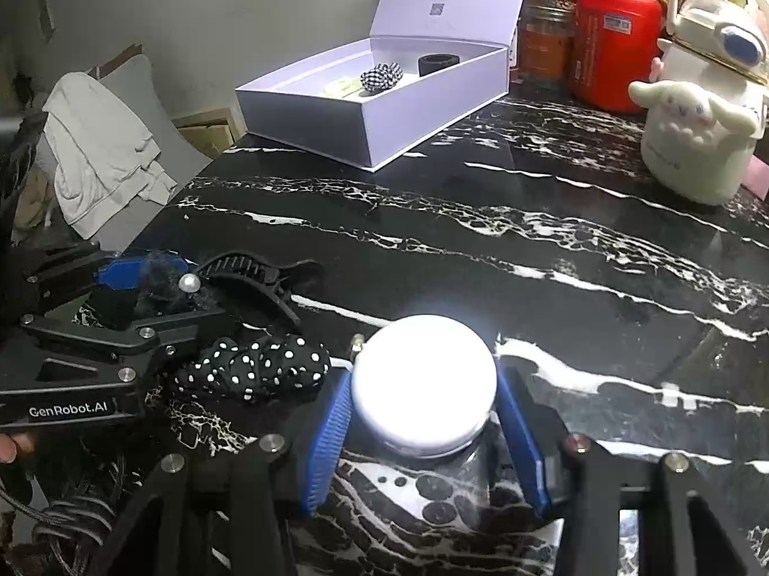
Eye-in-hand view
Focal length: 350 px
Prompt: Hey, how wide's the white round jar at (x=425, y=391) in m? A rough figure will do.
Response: approx. 0.05 metres

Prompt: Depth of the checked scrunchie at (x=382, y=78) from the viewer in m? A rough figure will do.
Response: approx. 0.36 metres

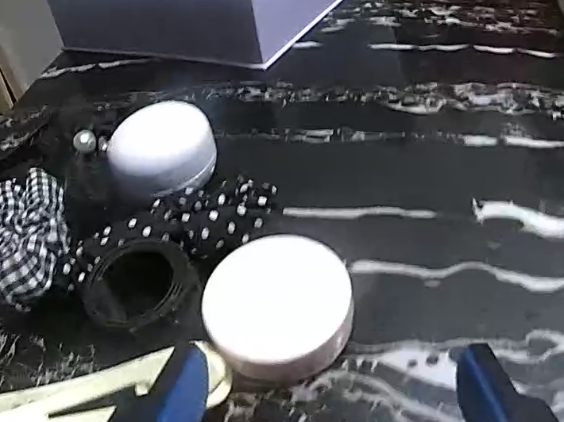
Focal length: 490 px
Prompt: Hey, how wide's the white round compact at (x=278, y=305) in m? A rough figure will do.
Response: approx. 0.05 metres

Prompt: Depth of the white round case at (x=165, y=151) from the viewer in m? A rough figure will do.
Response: approx. 0.20 metres

